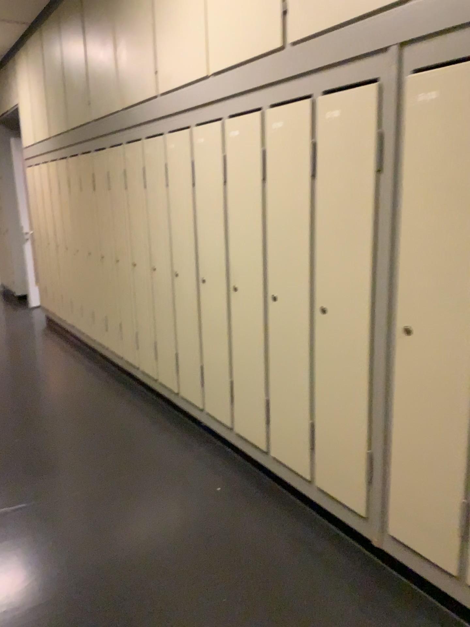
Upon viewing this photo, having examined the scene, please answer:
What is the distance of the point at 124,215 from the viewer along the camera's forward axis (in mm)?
3695

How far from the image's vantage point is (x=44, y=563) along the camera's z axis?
2051 mm

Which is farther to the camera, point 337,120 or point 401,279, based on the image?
point 337,120

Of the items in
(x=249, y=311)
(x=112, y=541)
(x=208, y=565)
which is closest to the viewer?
(x=208, y=565)

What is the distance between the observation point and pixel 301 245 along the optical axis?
2.12 meters

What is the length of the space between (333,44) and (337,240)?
68cm

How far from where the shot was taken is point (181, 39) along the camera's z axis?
271 centimetres

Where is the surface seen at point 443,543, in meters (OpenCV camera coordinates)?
(0.69, 0.78, 1.72)

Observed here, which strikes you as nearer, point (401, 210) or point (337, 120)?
point (401, 210)

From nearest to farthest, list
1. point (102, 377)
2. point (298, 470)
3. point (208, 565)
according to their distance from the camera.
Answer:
point (208, 565) < point (298, 470) < point (102, 377)

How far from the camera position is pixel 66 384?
159 inches

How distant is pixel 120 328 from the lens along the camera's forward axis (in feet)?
13.4

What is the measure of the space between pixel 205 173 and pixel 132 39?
1.21m

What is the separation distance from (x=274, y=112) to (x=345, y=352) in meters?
1.02

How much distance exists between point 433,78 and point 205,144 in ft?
4.42

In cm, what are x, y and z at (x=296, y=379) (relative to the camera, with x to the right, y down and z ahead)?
(27, 32, 227)

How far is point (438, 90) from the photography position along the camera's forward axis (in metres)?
1.51

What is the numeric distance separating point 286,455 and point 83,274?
298 centimetres

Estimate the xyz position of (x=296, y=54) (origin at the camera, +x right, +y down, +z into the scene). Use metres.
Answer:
(0.24, -0.97, 2.00)

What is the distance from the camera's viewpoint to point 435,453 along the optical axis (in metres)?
1.69

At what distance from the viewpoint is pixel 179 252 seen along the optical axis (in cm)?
306

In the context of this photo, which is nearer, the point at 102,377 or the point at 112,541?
the point at 112,541

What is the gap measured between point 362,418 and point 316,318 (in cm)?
43
